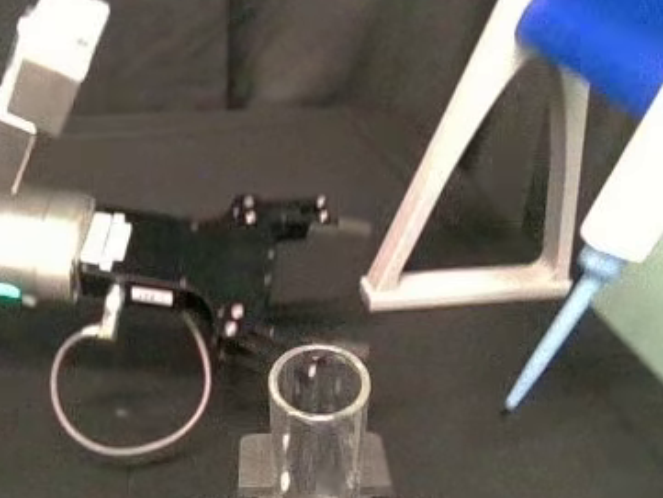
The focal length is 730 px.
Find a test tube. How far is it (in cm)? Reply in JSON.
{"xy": [320, 386], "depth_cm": 14.2}
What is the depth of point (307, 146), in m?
0.745
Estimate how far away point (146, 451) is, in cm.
37.4
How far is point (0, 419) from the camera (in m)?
0.418
